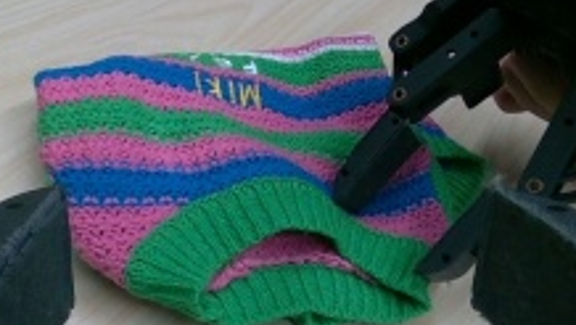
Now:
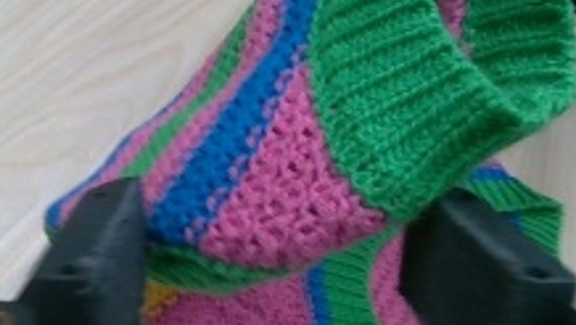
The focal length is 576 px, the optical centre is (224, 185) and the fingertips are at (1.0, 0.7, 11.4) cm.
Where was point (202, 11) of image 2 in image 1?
out of view
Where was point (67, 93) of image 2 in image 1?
[150, 19]
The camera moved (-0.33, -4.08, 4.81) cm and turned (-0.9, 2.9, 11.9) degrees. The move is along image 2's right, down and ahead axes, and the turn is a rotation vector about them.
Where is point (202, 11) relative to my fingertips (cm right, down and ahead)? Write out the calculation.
Match in image 1: out of view, so can't triangulate
Depth ~ 32.6 cm
Right of the camera = (x - centre x) * depth / focal length = (202 - 224) * 32.6 / 576 = -1.2 cm
Down from the camera = (y - centre y) * depth / focal length = (11 - 185) * 32.6 / 576 = -9.8 cm
From the fingertips = (right, down, depth) - fingertips = (-1.2, -9.8, 32.6) - (1.0, 0.7, 11.4) = (-2.2, -10.5, 21.2) cm
Between the fingers? no
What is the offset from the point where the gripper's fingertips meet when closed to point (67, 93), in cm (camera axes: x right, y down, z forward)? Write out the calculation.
Match in image 1: (150, 19)
Lens distortion: small
With the camera's turn undone = (150, 19) rotated by (0.9, -2.9, -11.9) degrees = (86, 30)
Disparity in y = 30 - 93 = -63 px
Pixels from centre = 30 - 185 = -155 px
Depth = (focal length * move down - pixels from centre * move ahead) / disparity = (576 * (-4.08) - (-155) * 4.81) / (-63) = (-2350.08 - (-745.55)) / (-63) = -1604.53 / (-63) = 25.5 cm
Right of the camera = (x - centre x) * depth / focal length = (67 - 224) * 25.5 / 576 = -7.0 cm
Down from the camera = (y - centre y) * depth / focal length = (93 - 185) * 25.5 / 576 = -4.1 cm
From the fingertips = (right, down, depth) - fingertips = (-7.0, -4.1, 25.5) - (1.0, 0.7, 11.4) = (-8.0, -4.8, 14.1) cm
Between the fingers? no
